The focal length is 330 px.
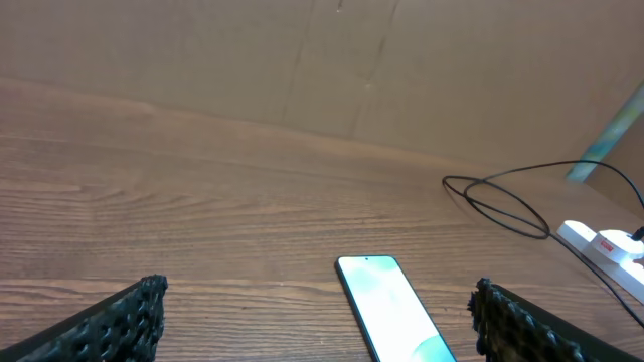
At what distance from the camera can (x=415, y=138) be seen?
72.1 cm

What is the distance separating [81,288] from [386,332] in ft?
0.829

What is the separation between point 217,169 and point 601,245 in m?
0.597

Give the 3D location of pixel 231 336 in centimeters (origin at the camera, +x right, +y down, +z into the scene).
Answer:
(-7.1, 12.0, 25.3)

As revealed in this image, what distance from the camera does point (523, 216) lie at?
606 mm

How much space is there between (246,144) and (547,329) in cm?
49.9

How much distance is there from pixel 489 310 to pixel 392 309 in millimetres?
242

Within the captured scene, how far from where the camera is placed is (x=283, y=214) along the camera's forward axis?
0.401m

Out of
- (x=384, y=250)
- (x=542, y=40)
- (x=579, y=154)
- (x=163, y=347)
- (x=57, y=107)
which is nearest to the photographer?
(x=163, y=347)

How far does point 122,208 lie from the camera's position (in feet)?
1.084

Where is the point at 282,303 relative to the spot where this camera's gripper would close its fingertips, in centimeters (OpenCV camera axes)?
(-3.5, 7.5, 19.7)

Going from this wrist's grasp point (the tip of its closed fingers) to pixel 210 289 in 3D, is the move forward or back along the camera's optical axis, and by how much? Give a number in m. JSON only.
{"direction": "forward", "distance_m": 0.187}

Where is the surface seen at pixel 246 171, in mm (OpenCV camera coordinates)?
(-107, -14, 458)

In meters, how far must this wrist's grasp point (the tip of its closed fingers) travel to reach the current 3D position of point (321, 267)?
0.255

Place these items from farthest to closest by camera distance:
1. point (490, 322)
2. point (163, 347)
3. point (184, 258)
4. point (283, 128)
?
point (283, 128) > point (184, 258) > point (163, 347) > point (490, 322)

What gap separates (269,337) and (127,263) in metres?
0.137

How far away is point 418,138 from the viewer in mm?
722

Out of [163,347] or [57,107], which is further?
[57,107]

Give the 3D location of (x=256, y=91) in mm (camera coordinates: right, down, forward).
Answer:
(-120, -163, 587)

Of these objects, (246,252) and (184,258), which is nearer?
(184,258)

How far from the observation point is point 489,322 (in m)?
0.090

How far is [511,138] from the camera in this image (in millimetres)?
787

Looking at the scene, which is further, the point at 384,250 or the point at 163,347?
the point at 384,250

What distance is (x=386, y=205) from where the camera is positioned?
1.617 feet

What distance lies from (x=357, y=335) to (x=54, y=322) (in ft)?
0.750

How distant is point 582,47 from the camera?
27.39 inches

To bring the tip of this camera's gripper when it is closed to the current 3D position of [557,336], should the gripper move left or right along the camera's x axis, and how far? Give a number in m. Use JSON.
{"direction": "right", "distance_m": 0.048}
